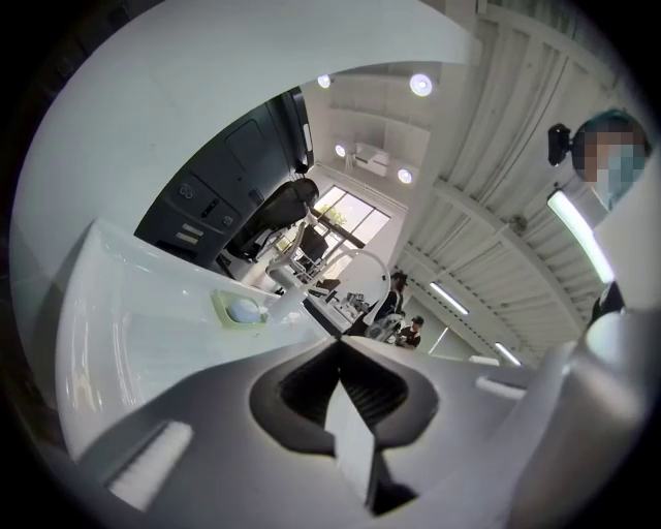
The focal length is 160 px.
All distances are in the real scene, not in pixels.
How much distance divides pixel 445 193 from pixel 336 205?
16.332 feet

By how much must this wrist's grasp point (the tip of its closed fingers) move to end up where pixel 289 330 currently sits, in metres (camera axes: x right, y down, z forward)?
(-0.152, 0.168, 0.381)

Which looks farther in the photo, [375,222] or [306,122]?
[375,222]

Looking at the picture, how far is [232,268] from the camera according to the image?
172.6cm

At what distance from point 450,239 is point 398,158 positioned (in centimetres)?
345.6

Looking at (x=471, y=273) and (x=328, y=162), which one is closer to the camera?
(x=471, y=273)

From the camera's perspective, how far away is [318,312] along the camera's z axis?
1.240 meters

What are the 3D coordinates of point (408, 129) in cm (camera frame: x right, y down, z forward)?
(201.9, -358.9, 313.7)

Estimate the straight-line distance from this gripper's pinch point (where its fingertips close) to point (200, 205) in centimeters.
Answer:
61.0

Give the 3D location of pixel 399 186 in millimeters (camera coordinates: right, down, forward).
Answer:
(2361, -2762, 4955)

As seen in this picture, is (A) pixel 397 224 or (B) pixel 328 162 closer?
(A) pixel 397 224

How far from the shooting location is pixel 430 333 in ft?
13.005

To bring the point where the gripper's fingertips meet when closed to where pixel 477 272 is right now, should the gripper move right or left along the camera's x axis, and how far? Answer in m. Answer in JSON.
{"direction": "right", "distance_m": 2.769}

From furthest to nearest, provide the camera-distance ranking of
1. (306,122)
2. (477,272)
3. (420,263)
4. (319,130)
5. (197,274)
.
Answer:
(319,130), (420,263), (477,272), (306,122), (197,274)

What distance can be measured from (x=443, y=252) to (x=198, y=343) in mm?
3618

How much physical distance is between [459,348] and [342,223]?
5.822 m

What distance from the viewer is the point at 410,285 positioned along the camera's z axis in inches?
176.27

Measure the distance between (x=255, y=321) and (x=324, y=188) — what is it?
266.25 inches

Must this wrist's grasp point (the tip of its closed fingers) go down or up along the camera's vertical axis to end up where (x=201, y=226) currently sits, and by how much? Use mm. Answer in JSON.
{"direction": "up", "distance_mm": 195}

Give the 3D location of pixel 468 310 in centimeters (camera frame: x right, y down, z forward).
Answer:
(354.5, 121.3, 322.5)

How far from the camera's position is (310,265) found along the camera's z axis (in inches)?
128.62

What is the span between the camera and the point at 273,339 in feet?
1.369

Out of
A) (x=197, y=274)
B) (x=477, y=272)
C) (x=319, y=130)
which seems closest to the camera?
(x=197, y=274)

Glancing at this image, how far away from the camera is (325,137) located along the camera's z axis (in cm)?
492.7

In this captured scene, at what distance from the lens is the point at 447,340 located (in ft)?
12.329

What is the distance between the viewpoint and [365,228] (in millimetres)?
5579

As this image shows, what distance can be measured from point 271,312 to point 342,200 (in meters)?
6.374
